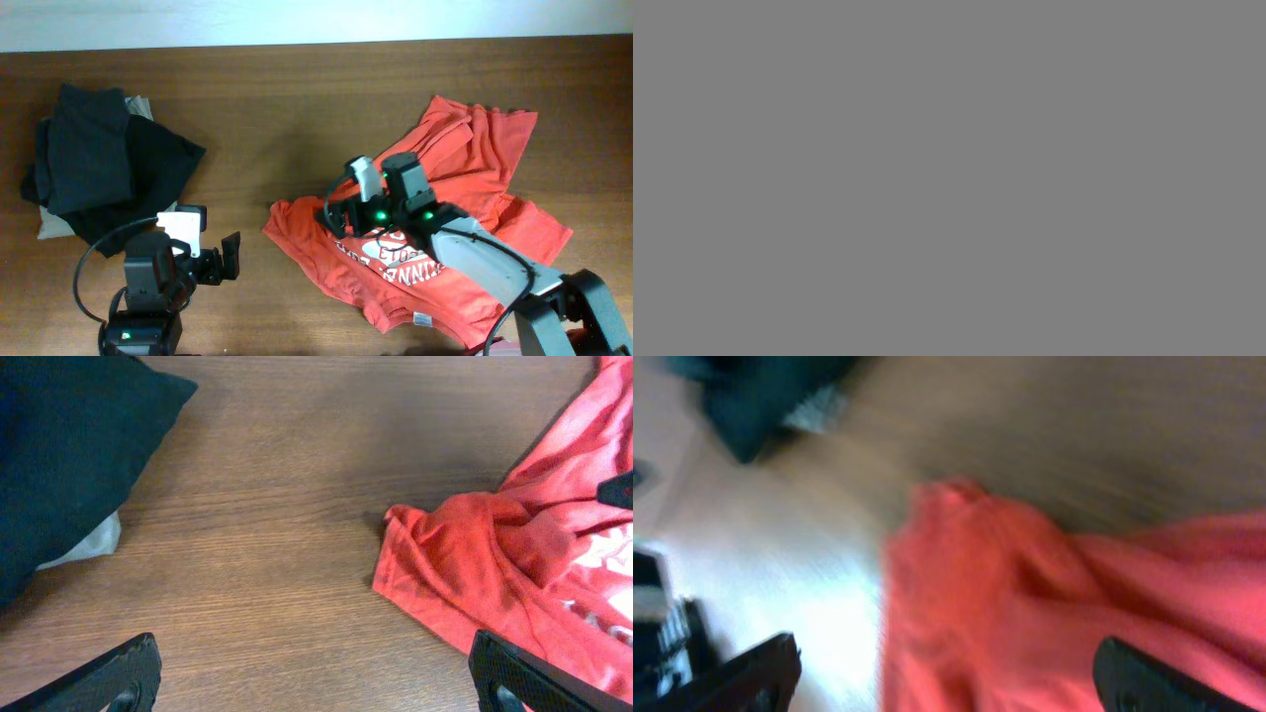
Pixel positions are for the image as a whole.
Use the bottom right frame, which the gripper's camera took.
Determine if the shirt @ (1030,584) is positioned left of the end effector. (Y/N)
N
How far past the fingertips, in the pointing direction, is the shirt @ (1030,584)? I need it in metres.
Looks like 0.064 metres.
